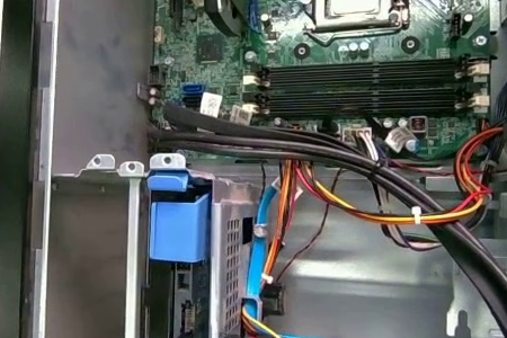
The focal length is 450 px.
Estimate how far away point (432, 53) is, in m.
0.303
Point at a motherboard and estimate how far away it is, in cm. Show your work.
Location: (328, 17)
Edge pixels: (154, 30), (489, 30)
Apparent span = 489 - 154 = 335 px
Actual span: about 24.1 cm
Distance = focal length * actual span / apparent span = 450 * 24.1 / 335 = 32.4 cm
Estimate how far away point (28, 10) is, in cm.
20.7
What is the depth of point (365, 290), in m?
0.321
